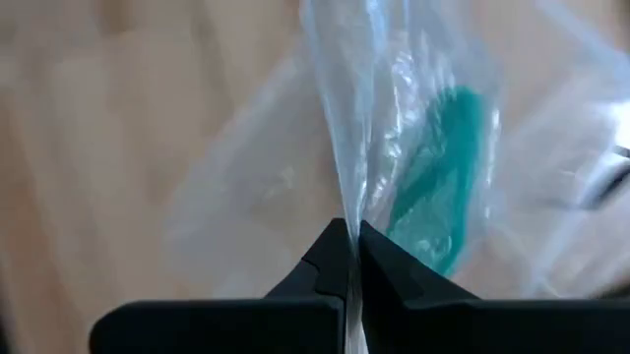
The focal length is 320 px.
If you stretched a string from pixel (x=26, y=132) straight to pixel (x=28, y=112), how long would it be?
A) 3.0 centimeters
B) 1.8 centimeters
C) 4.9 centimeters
B

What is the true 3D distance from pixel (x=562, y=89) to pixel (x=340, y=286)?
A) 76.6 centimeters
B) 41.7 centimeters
B

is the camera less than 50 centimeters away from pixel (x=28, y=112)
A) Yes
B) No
A

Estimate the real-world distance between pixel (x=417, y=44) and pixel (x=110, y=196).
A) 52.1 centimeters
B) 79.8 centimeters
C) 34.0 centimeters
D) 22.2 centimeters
C

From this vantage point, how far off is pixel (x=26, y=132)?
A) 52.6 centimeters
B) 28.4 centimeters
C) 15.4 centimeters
B

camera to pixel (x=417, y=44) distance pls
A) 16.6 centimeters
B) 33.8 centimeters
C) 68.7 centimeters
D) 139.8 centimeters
B

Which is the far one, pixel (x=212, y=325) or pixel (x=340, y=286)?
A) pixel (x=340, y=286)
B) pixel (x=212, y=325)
A

